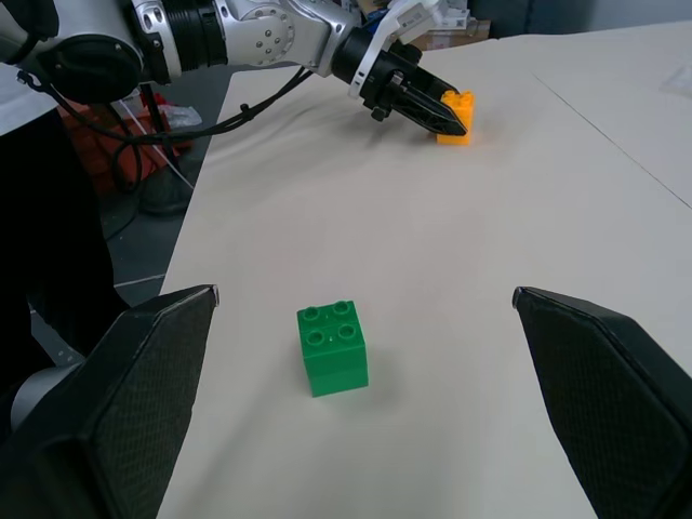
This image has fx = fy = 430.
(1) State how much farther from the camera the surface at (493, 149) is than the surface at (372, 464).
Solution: 209 mm
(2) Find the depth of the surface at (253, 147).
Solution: 453 mm
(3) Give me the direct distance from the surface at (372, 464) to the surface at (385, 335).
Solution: 75 mm
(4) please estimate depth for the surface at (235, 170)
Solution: 419 mm
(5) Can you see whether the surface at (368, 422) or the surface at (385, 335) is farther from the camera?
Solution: the surface at (385, 335)
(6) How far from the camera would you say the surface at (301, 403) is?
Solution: 222 mm
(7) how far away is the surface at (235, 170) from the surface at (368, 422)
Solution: 292 mm
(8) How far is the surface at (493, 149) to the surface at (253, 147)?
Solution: 243 mm
